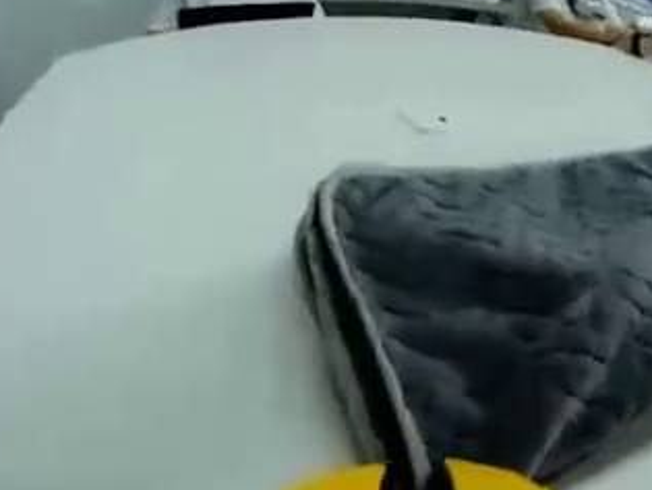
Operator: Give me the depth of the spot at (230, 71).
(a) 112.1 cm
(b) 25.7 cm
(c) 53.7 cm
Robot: (c)
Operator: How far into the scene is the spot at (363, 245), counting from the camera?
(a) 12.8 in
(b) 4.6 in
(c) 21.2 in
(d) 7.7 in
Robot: (d)
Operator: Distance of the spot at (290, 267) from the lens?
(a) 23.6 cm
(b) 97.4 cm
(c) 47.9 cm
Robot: (a)
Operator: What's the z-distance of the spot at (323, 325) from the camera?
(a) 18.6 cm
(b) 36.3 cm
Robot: (a)
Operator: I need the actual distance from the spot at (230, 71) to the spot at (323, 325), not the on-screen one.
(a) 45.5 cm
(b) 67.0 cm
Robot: (a)
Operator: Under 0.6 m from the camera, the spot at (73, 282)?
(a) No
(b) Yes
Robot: (b)
